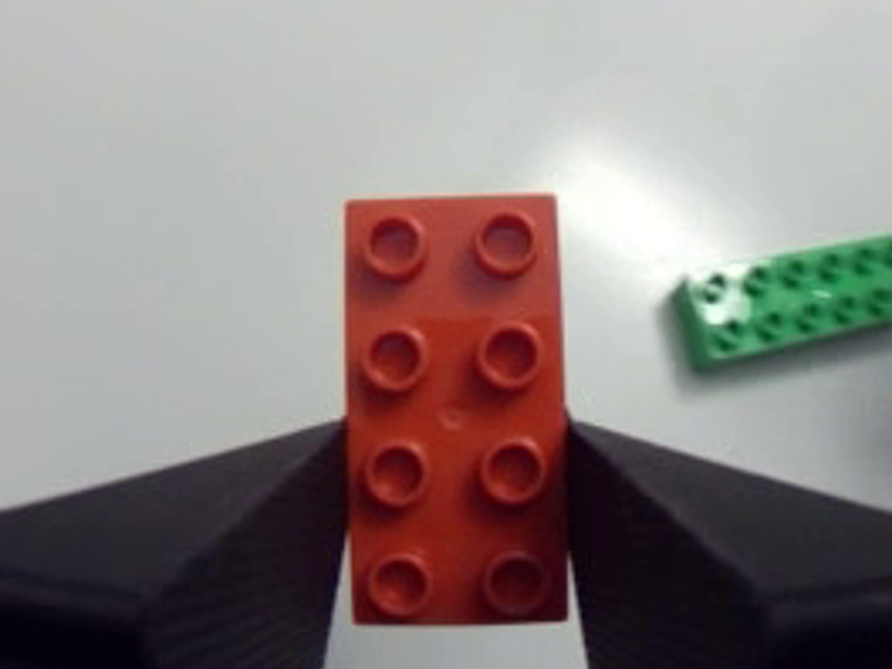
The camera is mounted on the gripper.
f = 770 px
[INFO] breadth of the red brick: 3.2 centimeters.
[INFO] object length the red brick: 6.4 centimeters.
[INFO] camera range to the red brick: 10.9 centimeters.
